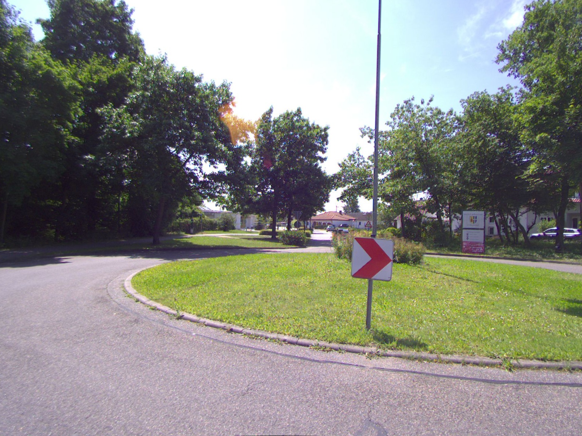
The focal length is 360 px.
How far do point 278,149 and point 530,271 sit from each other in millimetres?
29793

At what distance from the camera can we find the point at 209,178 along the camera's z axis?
2261cm

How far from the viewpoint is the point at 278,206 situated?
4129 cm

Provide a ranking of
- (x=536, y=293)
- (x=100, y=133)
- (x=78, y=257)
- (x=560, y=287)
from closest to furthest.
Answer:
(x=536, y=293)
(x=560, y=287)
(x=78, y=257)
(x=100, y=133)

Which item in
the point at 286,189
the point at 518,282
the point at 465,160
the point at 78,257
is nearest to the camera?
the point at 518,282

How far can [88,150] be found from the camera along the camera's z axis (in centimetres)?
1984

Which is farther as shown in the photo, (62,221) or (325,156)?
(325,156)

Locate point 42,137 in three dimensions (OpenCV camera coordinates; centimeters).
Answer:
(-1038, -324, 1464)

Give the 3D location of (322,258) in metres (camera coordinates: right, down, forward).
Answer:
(0.87, 1.11, 10.10)

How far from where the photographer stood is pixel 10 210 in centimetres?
1764

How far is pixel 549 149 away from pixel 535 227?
22550mm

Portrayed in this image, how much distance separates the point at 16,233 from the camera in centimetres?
1960

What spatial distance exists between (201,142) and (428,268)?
1210 cm

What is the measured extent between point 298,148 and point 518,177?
18.4 metres

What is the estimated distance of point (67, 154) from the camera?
61.4 ft

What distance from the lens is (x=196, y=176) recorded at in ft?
68.6

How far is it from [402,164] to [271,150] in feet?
43.8

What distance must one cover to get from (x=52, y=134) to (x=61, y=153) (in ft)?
14.6

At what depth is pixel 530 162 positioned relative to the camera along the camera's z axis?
65.6ft

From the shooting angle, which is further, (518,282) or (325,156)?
(325,156)

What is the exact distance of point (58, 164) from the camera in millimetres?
16750

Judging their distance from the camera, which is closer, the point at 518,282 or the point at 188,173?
the point at 518,282

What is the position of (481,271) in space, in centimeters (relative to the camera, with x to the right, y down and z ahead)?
(473, 129, 909)
